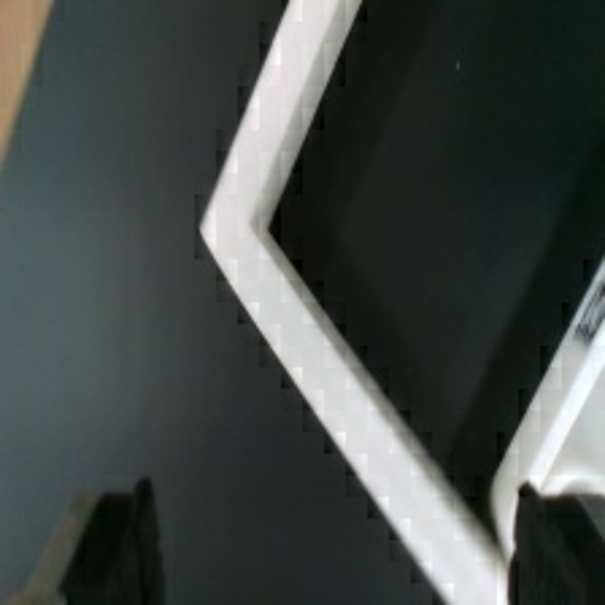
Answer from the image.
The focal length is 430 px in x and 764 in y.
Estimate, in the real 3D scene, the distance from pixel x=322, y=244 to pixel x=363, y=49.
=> About 6 cm.
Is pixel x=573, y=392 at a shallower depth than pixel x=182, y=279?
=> Yes.
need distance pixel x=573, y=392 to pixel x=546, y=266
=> About 4 cm.
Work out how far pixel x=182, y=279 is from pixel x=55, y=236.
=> About 9 cm.
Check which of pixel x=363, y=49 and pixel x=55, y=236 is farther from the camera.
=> Pixel x=55, y=236.
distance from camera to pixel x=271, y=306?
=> About 21 cm.
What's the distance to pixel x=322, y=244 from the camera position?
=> About 24 cm.
